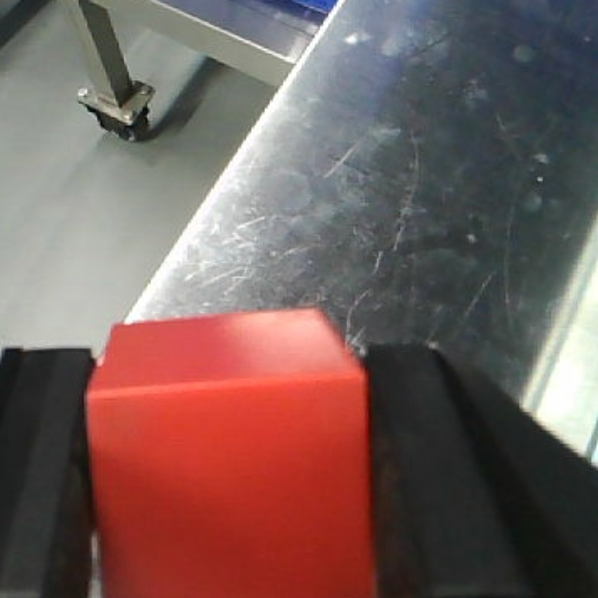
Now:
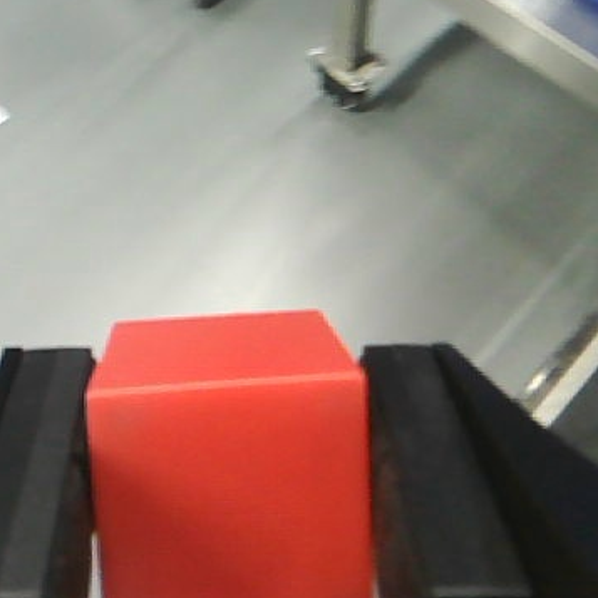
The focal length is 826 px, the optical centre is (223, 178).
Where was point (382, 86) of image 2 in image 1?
[163, 110]
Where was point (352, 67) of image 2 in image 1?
[118, 102]
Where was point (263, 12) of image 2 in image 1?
[35, 60]
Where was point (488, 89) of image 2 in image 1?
[261, 90]
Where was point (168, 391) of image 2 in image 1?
moved
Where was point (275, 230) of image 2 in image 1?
[82, 277]
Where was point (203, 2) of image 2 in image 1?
out of view
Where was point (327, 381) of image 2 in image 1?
moved
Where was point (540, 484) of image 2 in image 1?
on the gripper
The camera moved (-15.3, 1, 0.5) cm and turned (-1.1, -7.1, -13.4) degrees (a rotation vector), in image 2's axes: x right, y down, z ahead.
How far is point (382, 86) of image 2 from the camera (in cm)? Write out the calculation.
In image 1: (163, 110)
Lens distortion: small
Corrected for the turn = (163, 110) rotated by (1.1, 7.1, 13.4) degrees = (284, 94)
Shift in x = 284 − 382 = -98 px
Pixels from centre = 284 − 223 = 61 px
Depth = (focal length × move right − pixels from centre × move ahead) ÷ shift = (826 × (-15.3) − 61 × 0.5) ÷ (-98) = (-12637.8 − 30.5) ÷ (-98) = -12668.3 ÷ (-98) = 129.3 cm
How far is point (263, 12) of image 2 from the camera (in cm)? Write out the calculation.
In image 1: (35, 60)
Lens distortion: small
Corrected for the turn = (35, 60) rotated by (1.1, 7.1, 13.4) degrees = (172, 18)
Shift in x = 172 − 263 = -91 px
Pixels from centre = 172 − 223 = -51 px
Depth = (focal length × move right − pixels from centre × move ahead) ÷ shift = (826 × (-15.3) − (-51) × 0.5) ÷ (-91) = (-12637.8 − (-25.5)) ÷ (-91) = -12612.3 ÷ (-91) = 138.6 cm
